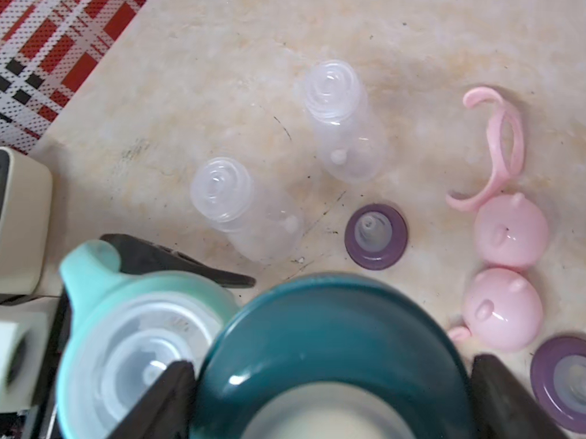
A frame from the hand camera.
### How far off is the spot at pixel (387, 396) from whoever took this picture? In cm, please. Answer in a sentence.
The spot at pixel (387, 396) appears at a camera distance of 8.0cm.

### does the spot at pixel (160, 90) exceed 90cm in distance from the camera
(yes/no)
no

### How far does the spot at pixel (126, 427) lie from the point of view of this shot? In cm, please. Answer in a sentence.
The depth of the spot at pixel (126, 427) is 8.1cm.

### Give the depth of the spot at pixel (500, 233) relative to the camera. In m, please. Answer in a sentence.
The spot at pixel (500, 233) appears at a camera distance of 0.346m.

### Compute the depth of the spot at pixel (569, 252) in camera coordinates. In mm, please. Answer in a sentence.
Looking through the camera, the spot at pixel (569, 252) is about 358mm away.

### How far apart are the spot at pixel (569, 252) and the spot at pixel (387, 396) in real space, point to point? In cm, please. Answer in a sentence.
The distance of the spot at pixel (569, 252) from the spot at pixel (387, 396) is about 37.3cm.

